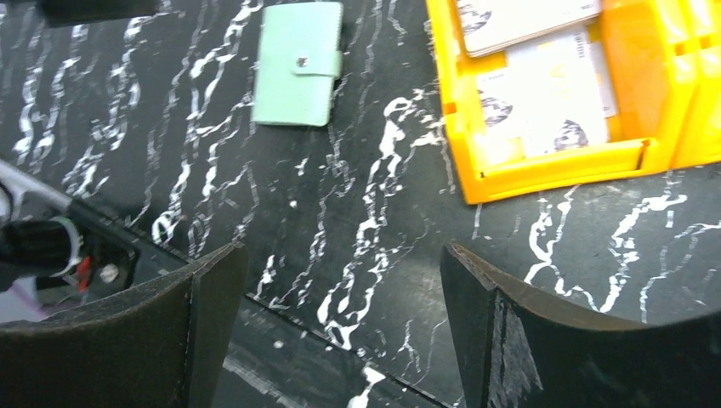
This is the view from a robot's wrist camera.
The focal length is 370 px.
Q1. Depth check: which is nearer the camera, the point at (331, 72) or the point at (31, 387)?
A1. The point at (31, 387), it seems.

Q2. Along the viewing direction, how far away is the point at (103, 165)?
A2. 16.4 in or so.

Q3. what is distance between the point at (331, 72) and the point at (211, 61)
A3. Approximately 5.7 in.

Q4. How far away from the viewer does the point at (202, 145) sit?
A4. 14.6 in from the camera.

